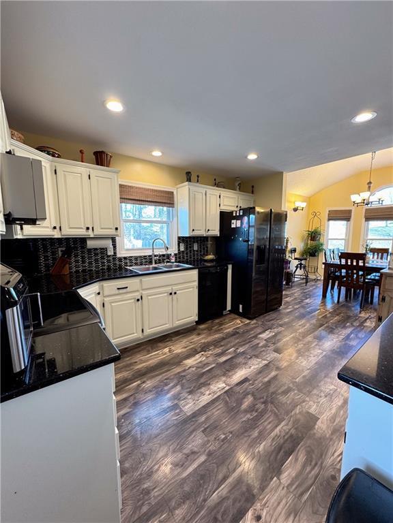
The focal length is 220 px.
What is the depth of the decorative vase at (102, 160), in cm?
258.6
